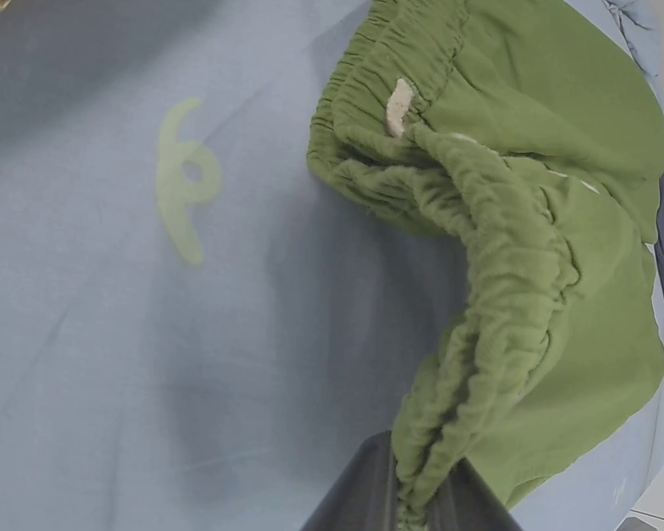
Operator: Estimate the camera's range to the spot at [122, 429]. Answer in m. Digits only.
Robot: 0.093
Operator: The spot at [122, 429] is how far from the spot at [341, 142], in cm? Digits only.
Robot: 11.9
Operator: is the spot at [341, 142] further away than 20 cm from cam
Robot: No.
